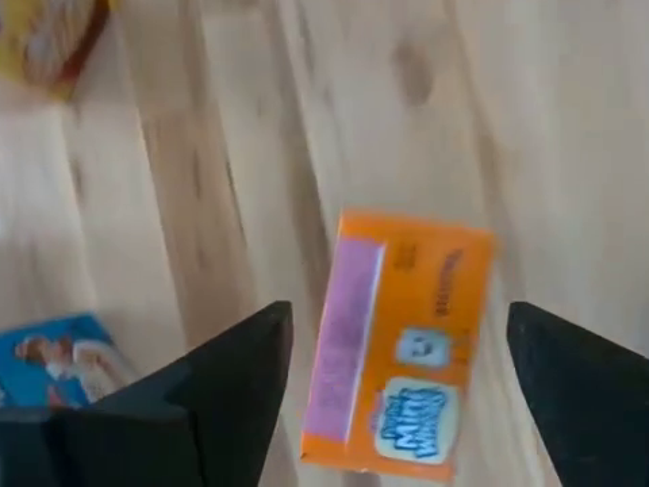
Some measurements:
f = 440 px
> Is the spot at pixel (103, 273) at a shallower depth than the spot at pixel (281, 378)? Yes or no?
no
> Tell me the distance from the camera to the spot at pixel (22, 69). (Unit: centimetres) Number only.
22
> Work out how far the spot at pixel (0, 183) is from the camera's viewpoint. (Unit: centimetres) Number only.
26
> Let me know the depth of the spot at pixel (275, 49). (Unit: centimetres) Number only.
25
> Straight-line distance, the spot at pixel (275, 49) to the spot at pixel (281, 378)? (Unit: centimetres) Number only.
20
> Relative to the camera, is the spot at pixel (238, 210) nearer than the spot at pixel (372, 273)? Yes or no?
no
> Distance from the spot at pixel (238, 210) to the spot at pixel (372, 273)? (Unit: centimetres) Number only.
14
